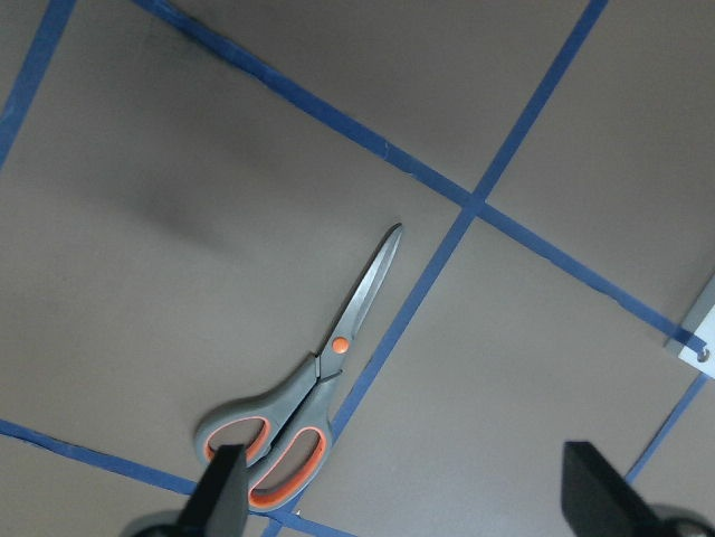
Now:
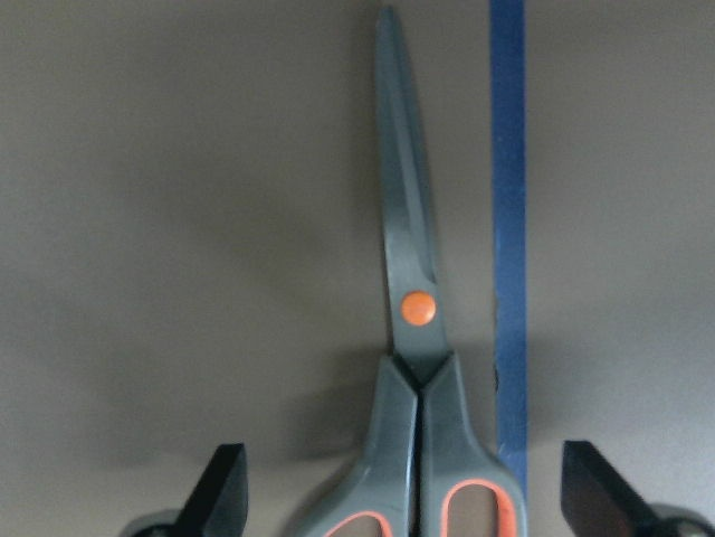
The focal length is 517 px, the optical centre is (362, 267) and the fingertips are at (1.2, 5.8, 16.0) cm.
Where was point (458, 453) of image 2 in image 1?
[317, 413]
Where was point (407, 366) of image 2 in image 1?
[320, 366]
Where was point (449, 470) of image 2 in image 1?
[309, 419]
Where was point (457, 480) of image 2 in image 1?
[309, 425]
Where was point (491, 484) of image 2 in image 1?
[321, 434]
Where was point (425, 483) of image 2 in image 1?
[296, 419]
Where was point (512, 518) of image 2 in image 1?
[321, 453]
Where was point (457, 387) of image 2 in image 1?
[335, 387]
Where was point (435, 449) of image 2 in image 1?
[309, 406]
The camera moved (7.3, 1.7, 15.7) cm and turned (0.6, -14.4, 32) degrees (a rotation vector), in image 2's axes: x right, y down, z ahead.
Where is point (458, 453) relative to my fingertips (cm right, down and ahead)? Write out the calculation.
Same point in image 1: (317, 413)
Lens distortion: small
Corrected for the turn = (317, 413) rotated by (-0.6, 14.4, -32) degrees = (530, 388)
Shift in x = 530 - 458 = 72 px
Pixels from centre = 530 - 362 = 168 px
Depth = (focal length * move right - pixels from centre * move ahead) / shift = (517 * 7.3 - 168 * 15.7) / 72 = (3774.1 - 2637.6) / 72 = 1136.5 / 72 = 15.8 cm
Right of the camera = (x - centre x) * depth / focal length = (458 - 362) * 15.8 / 517 = 2.9 cm
Down from the camera = (y - centre y) * depth / focal length = (453 - 267) * 15.8 / 517 = 5.7 cm
Offset = (right, down, depth) - fingertips = (2.9, 5.7, 15.8) - (1.2, 5.8, 16.0) = (1.7, -0.1, -0.2) cm
Between the fingers? yes
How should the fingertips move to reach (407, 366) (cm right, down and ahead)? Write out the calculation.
Same point in image 1: (320, 366)
Lens distortion: small
Corrected for the turn = (320, 366) rotated by (-0.6, 14.4, -32) degrees = (507, 345)
Shift in x = 507 - 407 = 100 px
Pixels from centre = 507 - 362 = 145 px
Depth = (focal length * move right - pixels from centre * move ahead) / shift = (517 * 7.3 - 145 * 15.7) / 100 = (3774.1 - 2276.5) / 100 = 1497.6 / 100 = 15.0 cm
Right of the camera = (x - centre x) * depth / focal length = (407 - 362) * 15.0 / 517 = 1.3 cm
Down from the camera = (y - centre y) * depth / focal length = (366 - 267) * 15.0 / 517 = 2.9 cm
Offset = (right, down, depth) - fingertips = (1.3, 2.9, 15.0) - (1.2, 5.8, 16.0) = (0.1, -2.9, -1.0) cm
Between the fingers? no
